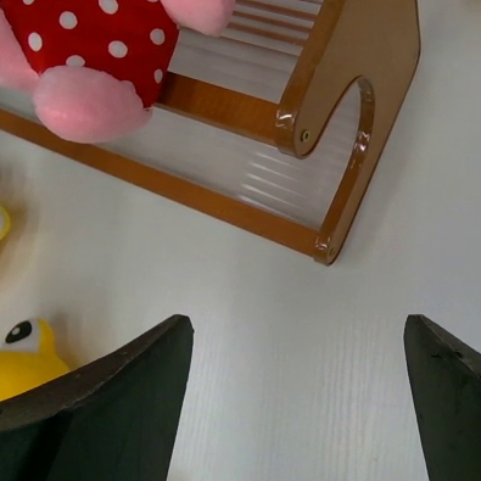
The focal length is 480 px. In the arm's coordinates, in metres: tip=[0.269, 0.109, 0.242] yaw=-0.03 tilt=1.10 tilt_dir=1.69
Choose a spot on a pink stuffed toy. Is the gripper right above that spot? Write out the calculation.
Pink stuffed toy: pixel (83, 34)
Where the gripper would land: (384, 344)
Gap right in the image ≈ -0.106 m
Gap up in the image ≈ 0.132 m
Image right, in the arm's axes = (cos(yaw), sin(yaw)) = (cos(-0.03), sin(-0.03)) = (1.000, -0.030)
Image up, in the arm's axes = (-sin(yaw), cos(yaw)) = (0.030, 1.000)
Move = gap right × image right + gap up × image up = -0.106 × (1.000, -0.030) + 0.132 × (0.030, 1.000) = (-0.102, 0.135) m
Target = tip + move = (0.269, 0.109) + (-0.102, 0.135) = (0.167, 0.244) m
Length of the move = √((-0.102)² + 0.135²) = 0.169 m
Lined up (within 0.02 m)? 0.169 ≥ 0.02, so no
